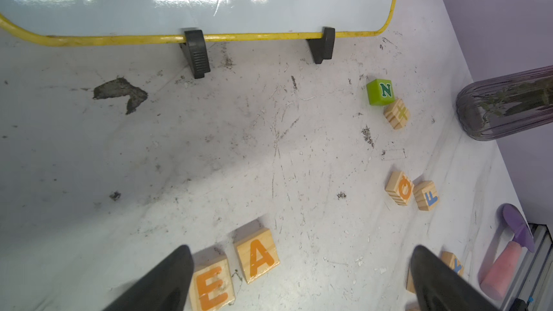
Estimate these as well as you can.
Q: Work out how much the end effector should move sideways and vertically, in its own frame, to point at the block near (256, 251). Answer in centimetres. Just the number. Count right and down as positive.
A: [-4.0, 7.5]
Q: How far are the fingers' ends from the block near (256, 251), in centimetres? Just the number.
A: 10.3
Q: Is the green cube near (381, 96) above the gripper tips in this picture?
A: yes
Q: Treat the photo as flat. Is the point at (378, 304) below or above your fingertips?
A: below
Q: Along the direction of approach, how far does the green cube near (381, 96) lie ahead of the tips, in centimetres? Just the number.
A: 21.4
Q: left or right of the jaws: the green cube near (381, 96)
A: right
